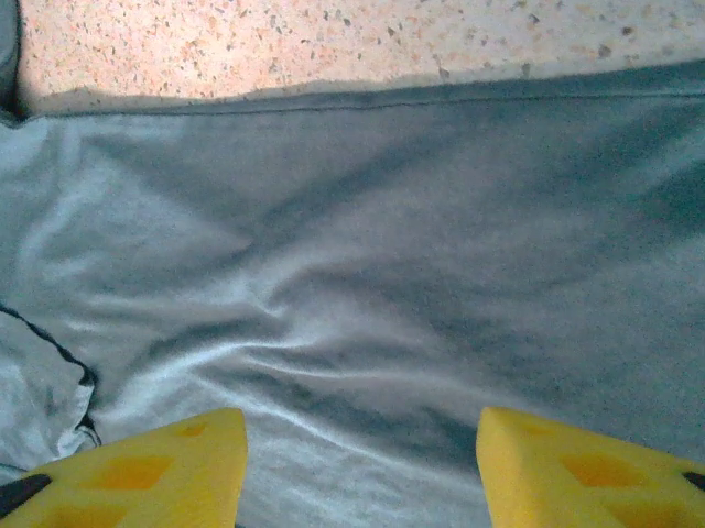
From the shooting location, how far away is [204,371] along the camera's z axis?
23.0cm

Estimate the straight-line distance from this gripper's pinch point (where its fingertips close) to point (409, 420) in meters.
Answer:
0.09

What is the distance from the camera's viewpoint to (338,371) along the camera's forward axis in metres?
0.19

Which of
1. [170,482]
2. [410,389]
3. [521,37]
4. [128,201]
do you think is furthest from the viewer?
[128,201]

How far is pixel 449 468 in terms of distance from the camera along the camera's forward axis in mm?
173

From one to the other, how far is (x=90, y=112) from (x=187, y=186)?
2.87 inches

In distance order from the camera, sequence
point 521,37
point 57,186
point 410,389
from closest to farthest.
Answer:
point 521,37 → point 410,389 → point 57,186

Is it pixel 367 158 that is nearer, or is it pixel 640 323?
pixel 640 323

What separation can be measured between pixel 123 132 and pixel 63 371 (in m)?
0.20

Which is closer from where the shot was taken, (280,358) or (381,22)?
(381,22)

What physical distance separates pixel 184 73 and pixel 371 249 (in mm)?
113

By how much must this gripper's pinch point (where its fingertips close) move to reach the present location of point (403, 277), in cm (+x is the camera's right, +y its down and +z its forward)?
(1.7, -3.1, 6.8)

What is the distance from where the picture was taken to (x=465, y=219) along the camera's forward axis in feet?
0.47

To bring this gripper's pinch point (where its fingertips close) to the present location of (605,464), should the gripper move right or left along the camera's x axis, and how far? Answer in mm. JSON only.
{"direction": "right", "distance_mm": 40}

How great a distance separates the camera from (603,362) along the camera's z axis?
136 millimetres

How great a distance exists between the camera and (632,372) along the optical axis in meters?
0.13

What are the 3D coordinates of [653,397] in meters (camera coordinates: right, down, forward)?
(0.092, 0.040, 0.131)

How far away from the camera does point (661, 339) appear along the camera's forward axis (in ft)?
0.41

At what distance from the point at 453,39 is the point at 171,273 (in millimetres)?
171

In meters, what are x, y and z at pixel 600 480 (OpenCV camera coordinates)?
(0.041, 0.035, 0.070)

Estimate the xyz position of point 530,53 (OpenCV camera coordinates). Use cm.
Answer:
(5.1, -6.2, 12.3)

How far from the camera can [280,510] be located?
231 mm

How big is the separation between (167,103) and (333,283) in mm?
112

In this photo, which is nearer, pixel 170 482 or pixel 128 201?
pixel 170 482

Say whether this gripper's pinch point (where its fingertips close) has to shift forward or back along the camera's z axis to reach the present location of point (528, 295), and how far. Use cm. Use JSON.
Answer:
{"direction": "forward", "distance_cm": 4.8}

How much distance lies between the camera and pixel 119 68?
0.20m

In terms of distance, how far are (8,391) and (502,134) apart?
436 millimetres
